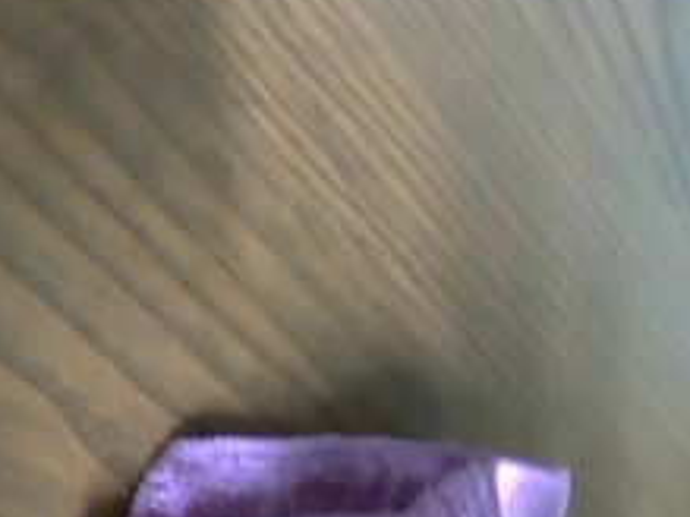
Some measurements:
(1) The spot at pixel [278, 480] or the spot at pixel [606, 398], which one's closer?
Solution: the spot at pixel [278, 480]
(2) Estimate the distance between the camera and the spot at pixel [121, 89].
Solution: It's 8.2 inches away.
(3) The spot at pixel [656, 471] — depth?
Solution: Somewhere near 17.6 inches.
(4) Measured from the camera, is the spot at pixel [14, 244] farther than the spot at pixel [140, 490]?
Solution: no
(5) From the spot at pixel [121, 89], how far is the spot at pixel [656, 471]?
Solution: Roughly 12.6 inches in a straight line.
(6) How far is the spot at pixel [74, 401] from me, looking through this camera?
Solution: I'd say 8.1 inches.
